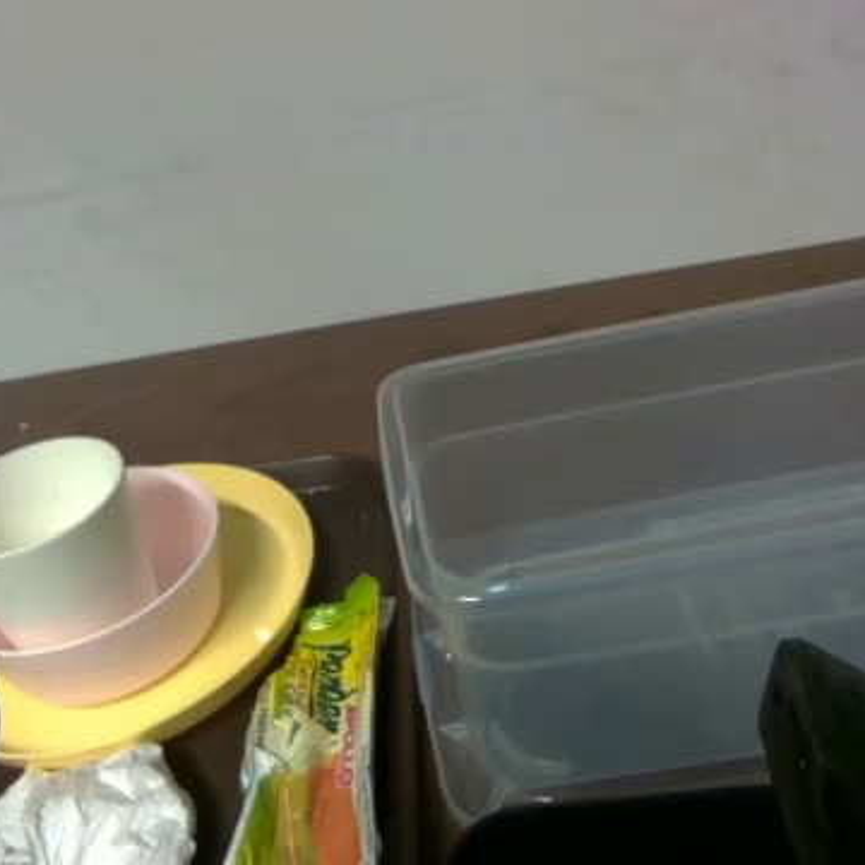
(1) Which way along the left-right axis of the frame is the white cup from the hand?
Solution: left
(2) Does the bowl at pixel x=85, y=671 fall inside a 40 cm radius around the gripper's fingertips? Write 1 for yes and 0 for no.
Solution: 1
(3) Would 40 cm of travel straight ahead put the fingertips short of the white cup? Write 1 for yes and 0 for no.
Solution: 0
